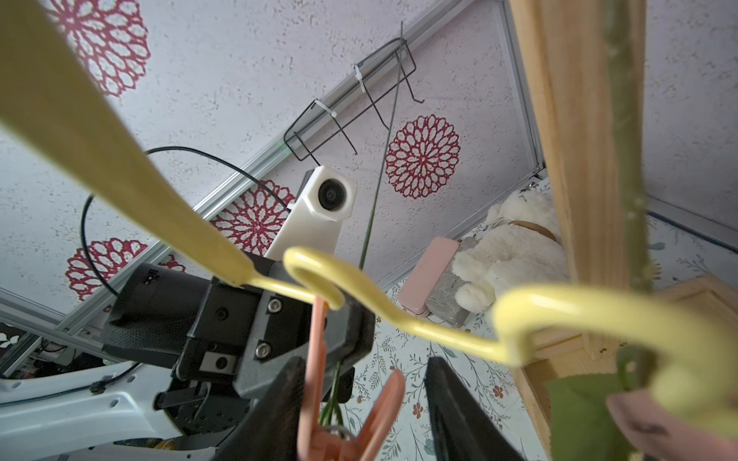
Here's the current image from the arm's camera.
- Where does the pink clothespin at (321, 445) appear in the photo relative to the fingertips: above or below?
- below
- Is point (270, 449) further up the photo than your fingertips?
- no
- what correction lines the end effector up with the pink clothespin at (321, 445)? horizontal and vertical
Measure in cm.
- 1.4 centimeters left, 0.6 centimeters down
